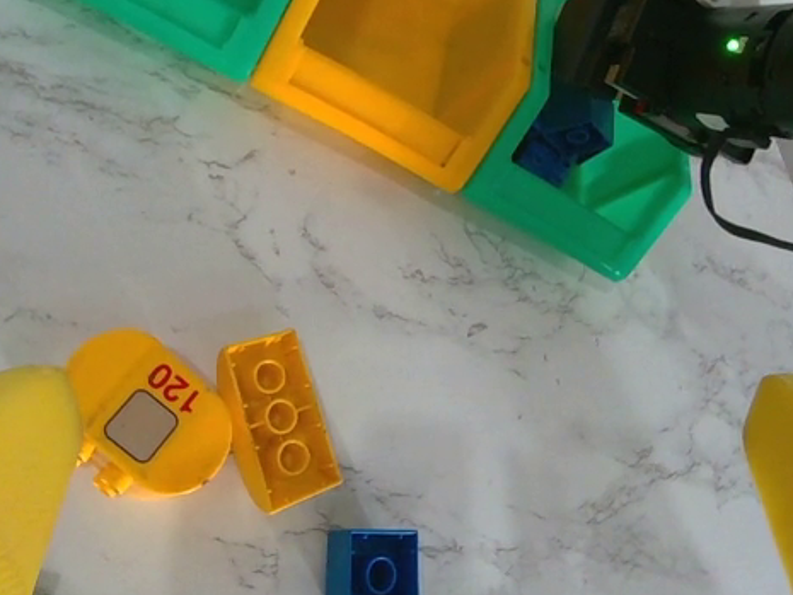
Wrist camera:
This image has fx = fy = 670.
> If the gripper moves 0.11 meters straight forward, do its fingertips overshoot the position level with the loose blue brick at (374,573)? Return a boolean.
True
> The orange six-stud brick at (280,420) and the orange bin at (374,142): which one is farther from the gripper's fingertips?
The orange bin.
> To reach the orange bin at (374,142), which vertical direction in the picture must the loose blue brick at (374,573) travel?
Up.
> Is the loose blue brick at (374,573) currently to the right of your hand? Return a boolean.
False
